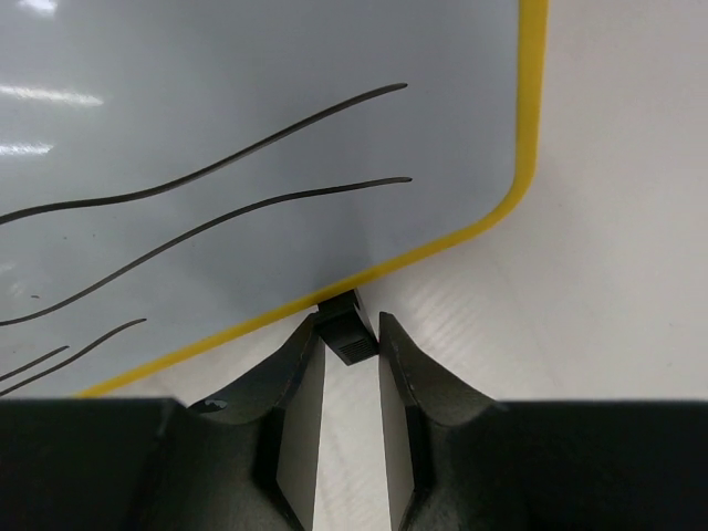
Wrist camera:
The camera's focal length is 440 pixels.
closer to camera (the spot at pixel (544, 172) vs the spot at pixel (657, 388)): The spot at pixel (544, 172)
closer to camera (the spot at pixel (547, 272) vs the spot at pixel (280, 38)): The spot at pixel (280, 38)
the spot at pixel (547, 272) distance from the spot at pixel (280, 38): 125 millimeters
